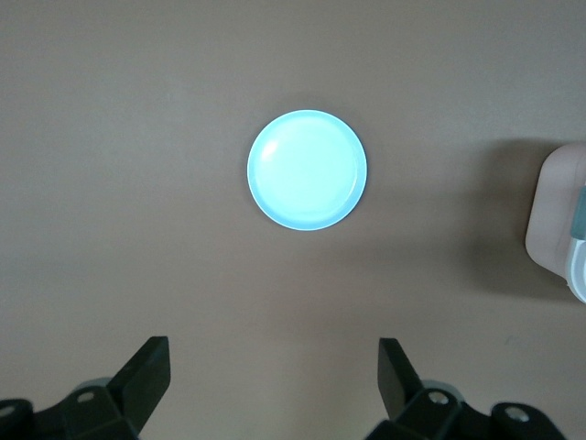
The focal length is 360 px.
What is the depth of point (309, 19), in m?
0.530
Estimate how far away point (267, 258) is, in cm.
59.2
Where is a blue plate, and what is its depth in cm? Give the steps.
Location: (306, 159)
Endpoints: (264, 212), (349, 127)
Apparent size = sqrt((349 - 264)^2 + (212 - 127)^2) = 120 px
Physical size ≈ 18.6 cm
Depth = focal length * physical size / apparent size = 360 * 18.6 / 120 = 55.8 cm
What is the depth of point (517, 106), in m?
0.545
